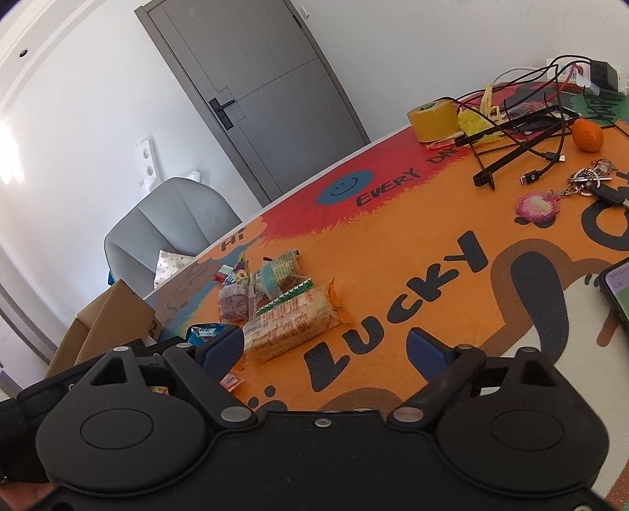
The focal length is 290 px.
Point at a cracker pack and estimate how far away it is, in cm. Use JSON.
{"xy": [293, 328], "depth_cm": 22.1}
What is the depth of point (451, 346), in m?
0.166
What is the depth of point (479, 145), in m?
0.329
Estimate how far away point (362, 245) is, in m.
0.294
